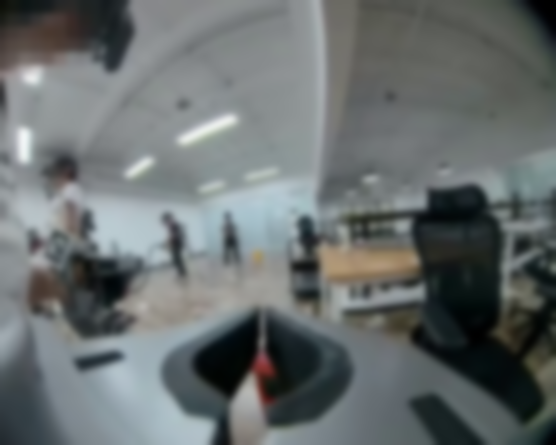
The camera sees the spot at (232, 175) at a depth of 6.25 meters.
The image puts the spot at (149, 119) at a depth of 2.37 meters.
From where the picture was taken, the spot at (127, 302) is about 1.73 meters away.
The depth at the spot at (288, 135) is 4.25 meters.
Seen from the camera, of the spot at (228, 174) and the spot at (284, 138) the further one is the spot at (228, 174).
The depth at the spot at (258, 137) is 4.15 meters.
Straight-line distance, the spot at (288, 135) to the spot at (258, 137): 0.87 meters.
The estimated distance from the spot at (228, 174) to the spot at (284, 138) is 2.99 meters.
